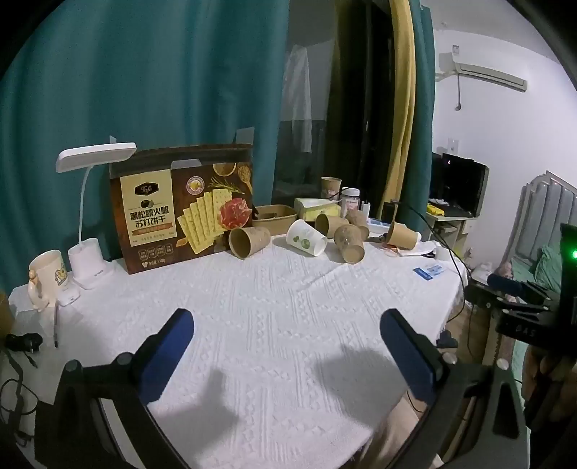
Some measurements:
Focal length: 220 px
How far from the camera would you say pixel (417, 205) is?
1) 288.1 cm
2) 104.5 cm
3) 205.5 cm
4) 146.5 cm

2) 104.5 cm

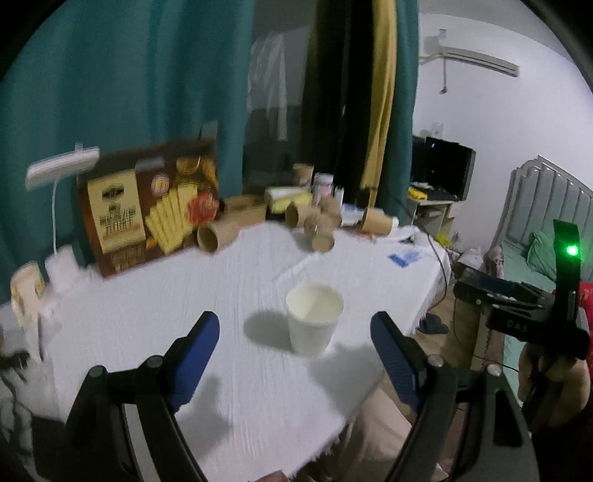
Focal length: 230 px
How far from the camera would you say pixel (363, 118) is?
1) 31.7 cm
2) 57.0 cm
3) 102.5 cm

3) 102.5 cm

